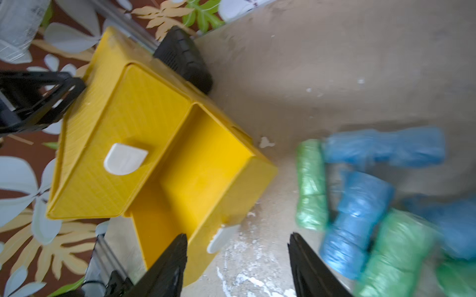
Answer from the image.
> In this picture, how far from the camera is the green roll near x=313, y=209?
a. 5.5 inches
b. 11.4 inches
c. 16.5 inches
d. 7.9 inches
d
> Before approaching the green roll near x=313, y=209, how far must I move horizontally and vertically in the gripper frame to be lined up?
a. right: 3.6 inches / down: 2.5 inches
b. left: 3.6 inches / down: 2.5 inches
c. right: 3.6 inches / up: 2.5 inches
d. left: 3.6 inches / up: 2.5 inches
a
